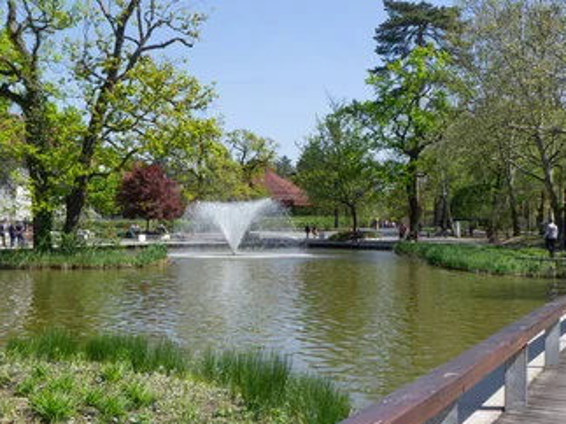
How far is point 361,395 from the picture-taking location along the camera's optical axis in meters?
10.1

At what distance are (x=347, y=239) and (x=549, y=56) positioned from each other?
80.5ft

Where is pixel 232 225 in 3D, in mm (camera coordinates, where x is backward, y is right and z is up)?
(-49733, -3125, -811)

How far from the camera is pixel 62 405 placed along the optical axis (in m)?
7.47

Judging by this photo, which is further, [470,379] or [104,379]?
[104,379]

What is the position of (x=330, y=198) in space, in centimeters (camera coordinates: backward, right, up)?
(-6418, 379, 105)

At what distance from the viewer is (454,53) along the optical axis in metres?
44.6

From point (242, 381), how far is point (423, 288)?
15964 millimetres

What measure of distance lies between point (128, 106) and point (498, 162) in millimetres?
23662

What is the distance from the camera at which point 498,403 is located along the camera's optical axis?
679 centimetres

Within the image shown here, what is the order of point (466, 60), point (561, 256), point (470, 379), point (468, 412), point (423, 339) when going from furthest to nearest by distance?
1. point (466, 60)
2. point (561, 256)
3. point (423, 339)
4. point (468, 412)
5. point (470, 379)

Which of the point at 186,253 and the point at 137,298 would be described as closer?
the point at 137,298

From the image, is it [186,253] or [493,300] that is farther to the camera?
[186,253]

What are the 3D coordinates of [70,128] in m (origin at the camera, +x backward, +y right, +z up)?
(-32.53, -8.52, 3.35)

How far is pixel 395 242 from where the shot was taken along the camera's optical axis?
53.4 meters

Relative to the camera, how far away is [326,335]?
1513 centimetres

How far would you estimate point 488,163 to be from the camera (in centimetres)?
4828

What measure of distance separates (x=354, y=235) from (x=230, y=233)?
13.7m

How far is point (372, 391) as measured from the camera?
1031cm

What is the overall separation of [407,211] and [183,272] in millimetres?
45860

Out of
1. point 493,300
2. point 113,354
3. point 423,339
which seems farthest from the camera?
point 493,300

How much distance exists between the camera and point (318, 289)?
2399 cm

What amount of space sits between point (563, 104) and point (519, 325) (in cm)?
4000
